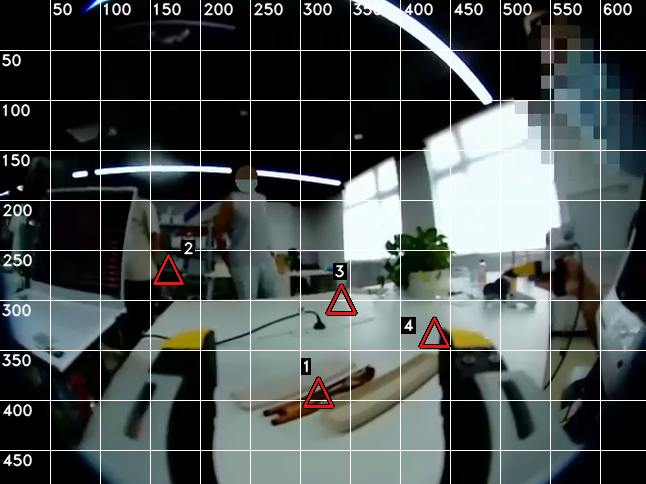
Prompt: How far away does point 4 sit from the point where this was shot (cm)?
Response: The distance between the camera and point 4 comes out to 48.9 centimeters.

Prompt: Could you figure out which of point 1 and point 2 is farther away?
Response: Between point 1 and point 2, the object deeper in the scene is point 2.

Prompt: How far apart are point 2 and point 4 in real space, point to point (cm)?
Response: Measured in 3D, the distance from point 2 to point 4 is 499.3 centimeters.

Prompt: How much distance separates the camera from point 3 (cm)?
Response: Seen from the camera, point 3 lies at a depth of 106.5 centimeters.

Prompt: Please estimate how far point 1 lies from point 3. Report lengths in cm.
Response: The direct distance between point 1 and point 3 works out to 80.4 centimeters.

